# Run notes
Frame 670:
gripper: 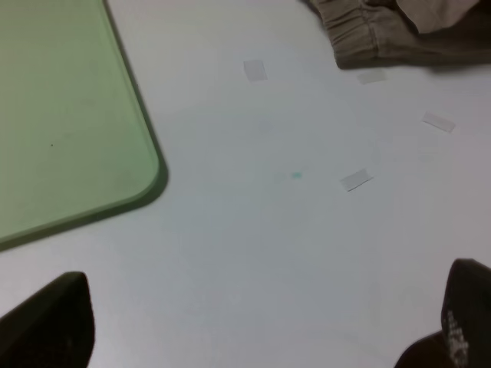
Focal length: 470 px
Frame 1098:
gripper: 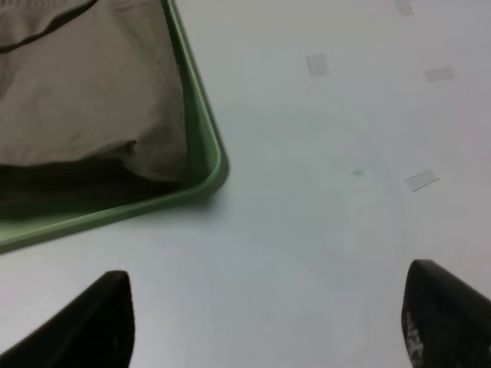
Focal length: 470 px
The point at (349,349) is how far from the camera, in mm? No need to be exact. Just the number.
328
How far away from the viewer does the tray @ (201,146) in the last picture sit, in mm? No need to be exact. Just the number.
424
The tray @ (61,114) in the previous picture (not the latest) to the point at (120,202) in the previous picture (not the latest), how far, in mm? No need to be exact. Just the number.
119
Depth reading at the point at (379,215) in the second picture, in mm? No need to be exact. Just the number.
383
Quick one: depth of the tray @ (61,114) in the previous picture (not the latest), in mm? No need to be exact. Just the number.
441
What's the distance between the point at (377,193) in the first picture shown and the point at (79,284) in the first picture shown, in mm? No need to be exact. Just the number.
339
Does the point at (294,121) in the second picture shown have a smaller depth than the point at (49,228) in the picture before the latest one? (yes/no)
no
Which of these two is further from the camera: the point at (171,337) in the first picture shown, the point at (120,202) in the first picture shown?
point at (120,202) in the first picture shown
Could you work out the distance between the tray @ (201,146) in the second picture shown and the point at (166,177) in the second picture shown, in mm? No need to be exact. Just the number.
69
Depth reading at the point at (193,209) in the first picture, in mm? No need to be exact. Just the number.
392
